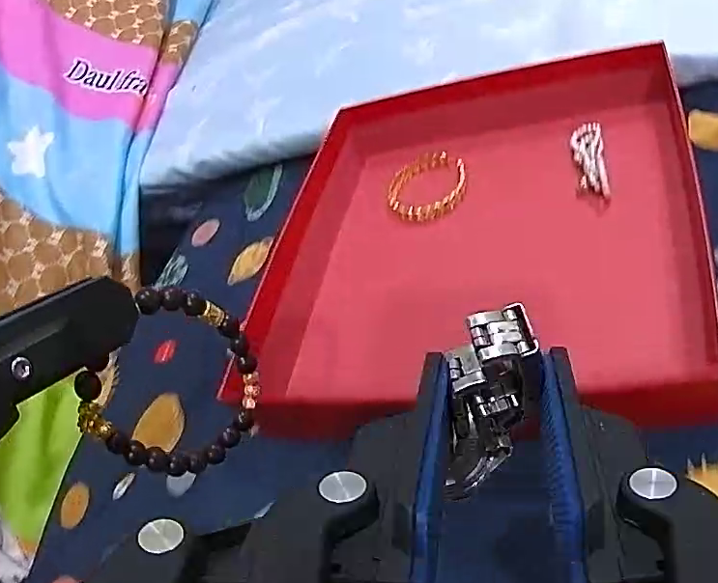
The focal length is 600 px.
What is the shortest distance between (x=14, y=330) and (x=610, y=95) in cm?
36.7

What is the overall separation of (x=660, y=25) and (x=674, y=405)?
290 millimetres

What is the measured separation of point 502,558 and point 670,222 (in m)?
0.20

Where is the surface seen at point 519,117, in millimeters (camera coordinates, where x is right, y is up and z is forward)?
(109, 121, 393)

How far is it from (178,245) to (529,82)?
335 mm

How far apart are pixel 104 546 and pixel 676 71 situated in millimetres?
492

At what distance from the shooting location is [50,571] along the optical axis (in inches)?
13.96

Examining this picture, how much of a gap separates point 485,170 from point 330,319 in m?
0.14

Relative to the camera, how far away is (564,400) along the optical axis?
0.10 metres

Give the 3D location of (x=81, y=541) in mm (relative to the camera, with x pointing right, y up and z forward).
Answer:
(-199, -173, 358)

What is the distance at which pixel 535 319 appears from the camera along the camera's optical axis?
0.987 ft

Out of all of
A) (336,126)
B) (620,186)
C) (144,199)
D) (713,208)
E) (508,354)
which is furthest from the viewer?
(144,199)

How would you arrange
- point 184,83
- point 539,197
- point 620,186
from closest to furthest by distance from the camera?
1. point 620,186
2. point 539,197
3. point 184,83

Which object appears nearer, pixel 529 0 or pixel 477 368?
pixel 477 368

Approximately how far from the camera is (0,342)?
12.1cm

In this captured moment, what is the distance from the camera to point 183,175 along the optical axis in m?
0.54

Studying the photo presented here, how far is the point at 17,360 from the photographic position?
0.12 meters

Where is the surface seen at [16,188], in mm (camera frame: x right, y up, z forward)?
(-364, 92, 547)

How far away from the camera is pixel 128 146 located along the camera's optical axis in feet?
1.93

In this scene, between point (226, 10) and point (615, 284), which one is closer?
point (615, 284)

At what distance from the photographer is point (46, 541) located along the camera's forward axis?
0.38 m

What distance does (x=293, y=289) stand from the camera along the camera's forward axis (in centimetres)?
36.9

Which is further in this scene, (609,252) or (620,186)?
(620,186)
